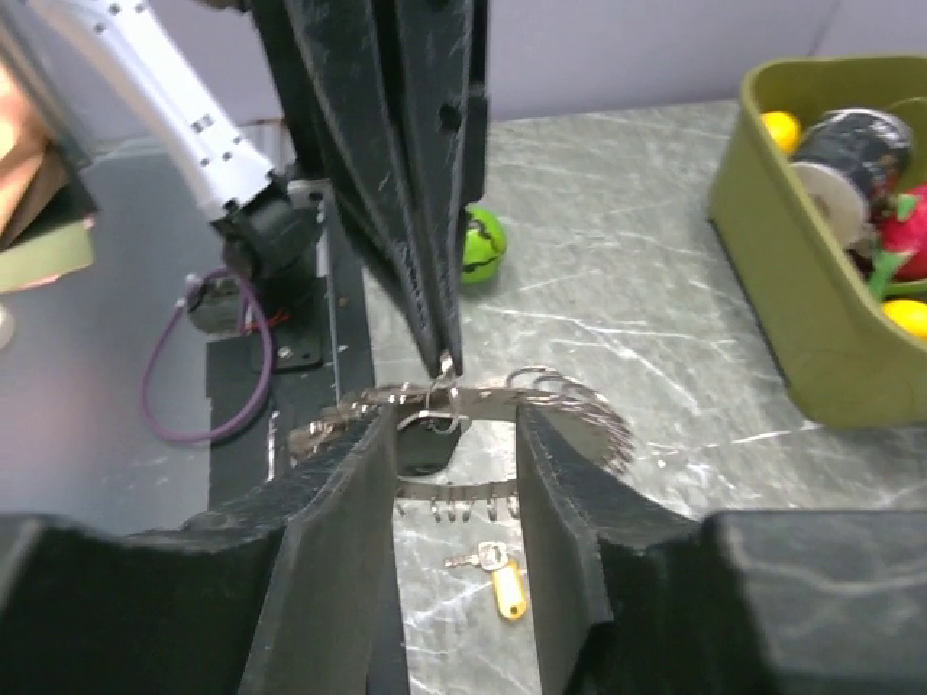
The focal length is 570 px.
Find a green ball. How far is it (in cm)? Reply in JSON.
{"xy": [484, 246], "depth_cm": 58.1}
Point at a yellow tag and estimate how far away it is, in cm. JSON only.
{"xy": [507, 579], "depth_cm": 46.9}
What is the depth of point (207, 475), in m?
0.51
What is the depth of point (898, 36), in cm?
71.8
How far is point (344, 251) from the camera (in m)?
0.66
